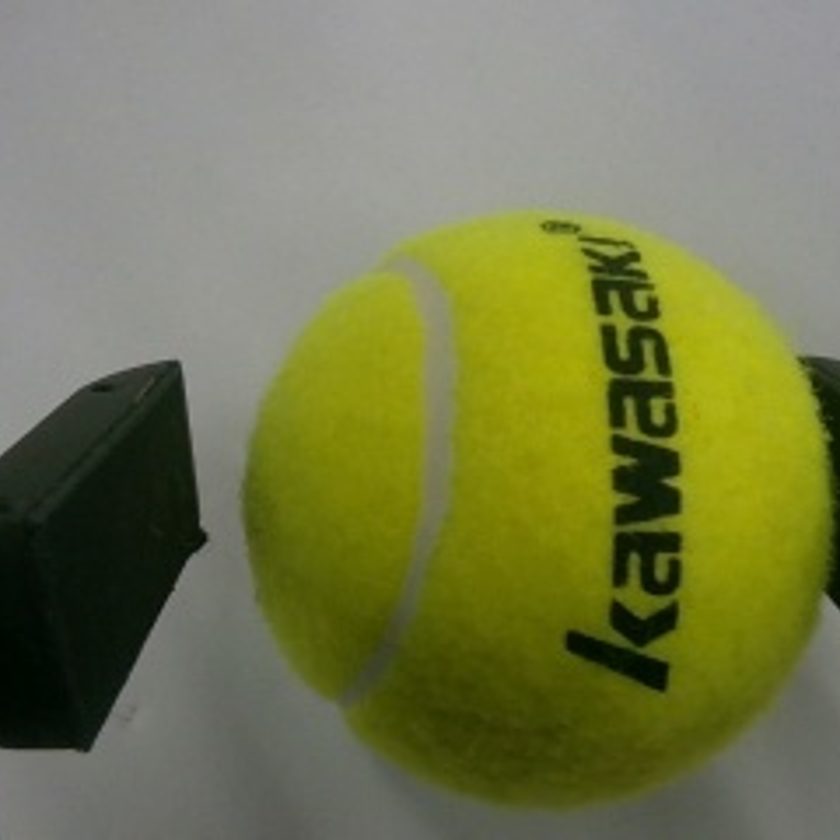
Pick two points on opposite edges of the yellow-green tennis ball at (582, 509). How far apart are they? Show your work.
True size ≈ 6.2 cm
Edge pixels: (246, 509), (831, 509)
Size in the image = 831 - 246 = 585 px
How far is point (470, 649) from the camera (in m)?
0.070
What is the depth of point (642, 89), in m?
0.137
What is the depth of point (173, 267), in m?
0.138
